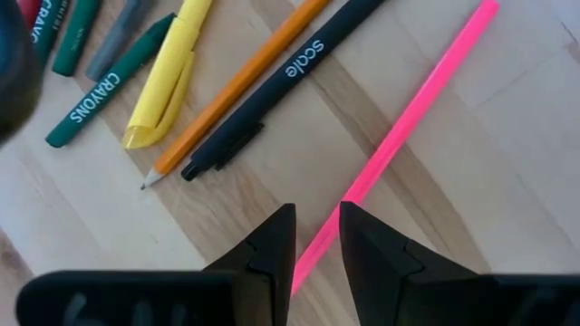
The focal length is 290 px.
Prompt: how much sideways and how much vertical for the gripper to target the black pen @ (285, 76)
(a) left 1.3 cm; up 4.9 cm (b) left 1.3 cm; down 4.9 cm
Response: (a)

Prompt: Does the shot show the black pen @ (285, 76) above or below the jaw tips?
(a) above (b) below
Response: (a)

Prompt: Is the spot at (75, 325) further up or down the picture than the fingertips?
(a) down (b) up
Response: (a)

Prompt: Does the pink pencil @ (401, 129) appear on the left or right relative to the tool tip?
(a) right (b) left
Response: (a)

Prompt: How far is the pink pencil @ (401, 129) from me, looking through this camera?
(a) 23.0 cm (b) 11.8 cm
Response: (b)

